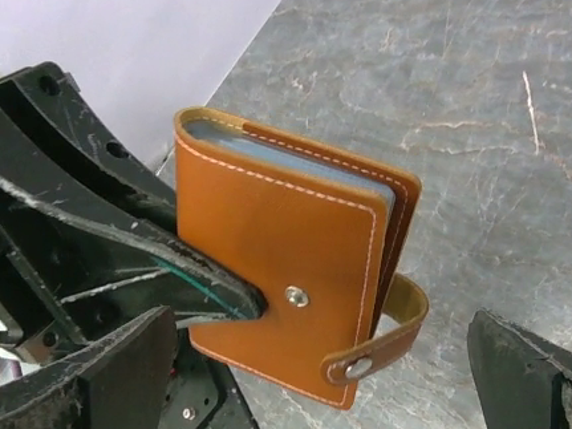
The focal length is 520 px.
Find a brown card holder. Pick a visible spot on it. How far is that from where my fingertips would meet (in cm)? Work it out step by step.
Where the fingertips would meet: pixel (319, 319), depth ≈ 14.9 cm
Brown card holder: pixel (307, 217), depth ≈ 15.1 cm
Forward = object depth - fingertip depth = 15.1 - 14.9 = 0.2 cm
Right of the fingertips ≈ -0.4 cm
Down from the fingertips ≈ -2.9 cm
Total distance = sqrt(forward^2 + right^2 + down^2) = sqrt(0.2^2 + (-0.4)^2 + (-2.9)^2) = 2.9 cm
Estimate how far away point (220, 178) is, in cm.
15.5
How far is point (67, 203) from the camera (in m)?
0.176
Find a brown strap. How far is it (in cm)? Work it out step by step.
Position in the image: (406, 303)
Edge pixels: (341, 384), (421, 289)
Size in pixels = sqrt((421 - 341)^2 + (384 - 289)^2) = 124 px
Actual size ≈ 4.5 cm
Distance from the camera = focal length * actual size / size in pixels = 520 * 4.5 / 124 = 18.9 cm
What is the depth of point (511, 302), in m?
0.320
